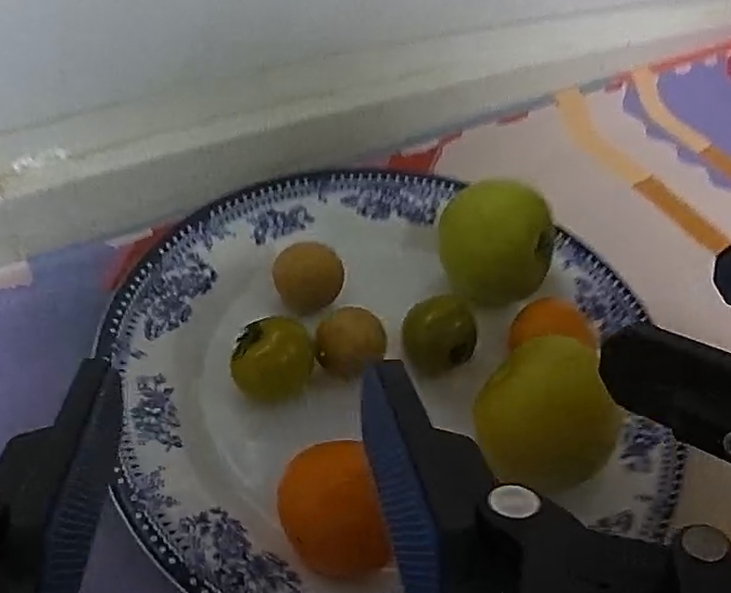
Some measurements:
Which is closest to the camera between point 401,273 and point 142,539?
a: point 142,539 b: point 401,273
a: point 142,539
How far away from the viewer does point 605,591 sit?
a: 37 mm b: 74 mm c: 52 mm
b: 74 mm
Find which of point 491,324 and point 504,496 lies farther from the camera.
a: point 491,324 b: point 504,496
a: point 491,324
I need to know if point 470,393 is closer than 400 mm to the camera.
a: Yes b: No
a: Yes
Based on this photo, what's the distance between point 470,393 and point 491,324?
a: 8 mm b: 36 mm c: 74 mm d: 17 mm
b: 36 mm
